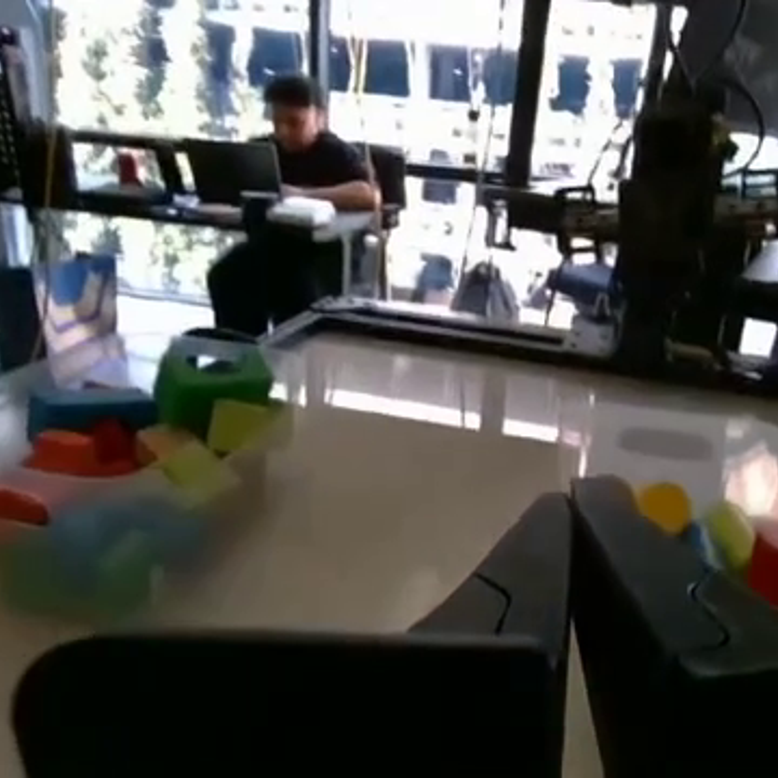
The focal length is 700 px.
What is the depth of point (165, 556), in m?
0.34
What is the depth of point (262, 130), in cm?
291.8
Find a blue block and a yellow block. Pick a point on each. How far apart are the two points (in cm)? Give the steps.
Blue block: pixel (65, 409), depth ≈ 37.8 cm
Yellow block: pixel (675, 504), depth ≈ 38.1 cm
Gap across the image ≈ 33.5 cm
Depth gap = 38.1 - 37.8 = 0.3 cm
Total distance = √(gap across the image² + depth gap²) = √(33.5² + 0.3²) = 33.5 cm
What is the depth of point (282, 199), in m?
2.09
